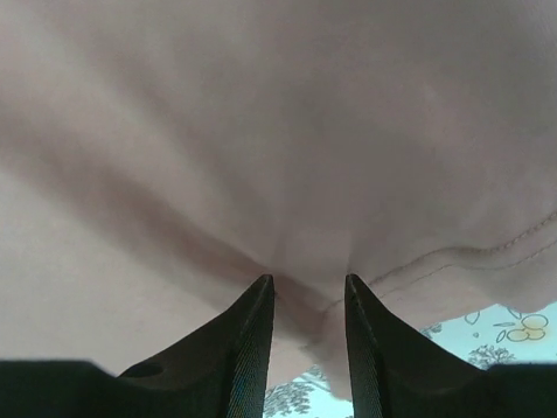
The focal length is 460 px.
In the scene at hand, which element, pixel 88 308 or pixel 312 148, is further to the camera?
pixel 88 308

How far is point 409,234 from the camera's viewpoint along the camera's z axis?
5.47 inches

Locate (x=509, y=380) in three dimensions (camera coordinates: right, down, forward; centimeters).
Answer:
(1.7, 1.2, 3.1)

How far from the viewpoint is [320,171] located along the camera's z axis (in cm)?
13.1

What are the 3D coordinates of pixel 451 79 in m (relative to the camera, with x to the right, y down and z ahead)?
(0.040, -0.030, 0.105)

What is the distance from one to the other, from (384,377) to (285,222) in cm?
8.0

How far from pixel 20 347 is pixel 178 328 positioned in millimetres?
86

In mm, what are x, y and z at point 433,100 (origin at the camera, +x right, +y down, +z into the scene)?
(38, -26, 109)

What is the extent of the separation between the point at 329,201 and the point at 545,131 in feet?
0.197

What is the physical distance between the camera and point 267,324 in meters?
0.129

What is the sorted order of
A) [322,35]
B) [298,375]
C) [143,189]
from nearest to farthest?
[322,35]
[143,189]
[298,375]

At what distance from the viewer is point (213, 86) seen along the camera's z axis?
0.119 m

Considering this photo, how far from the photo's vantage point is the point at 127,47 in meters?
0.116

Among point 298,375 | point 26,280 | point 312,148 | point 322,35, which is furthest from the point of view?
point 298,375

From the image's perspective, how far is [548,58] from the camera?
0.097 m

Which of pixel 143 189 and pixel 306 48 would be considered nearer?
pixel 306 48

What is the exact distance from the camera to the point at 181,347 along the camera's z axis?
8.8cm

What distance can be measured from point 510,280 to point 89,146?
5.32 inches

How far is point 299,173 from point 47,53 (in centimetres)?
7.2

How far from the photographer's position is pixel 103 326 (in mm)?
200

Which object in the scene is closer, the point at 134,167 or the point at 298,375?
the point at 134,167

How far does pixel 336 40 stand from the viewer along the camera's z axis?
105 mm

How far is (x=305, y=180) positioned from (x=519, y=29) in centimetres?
6.6
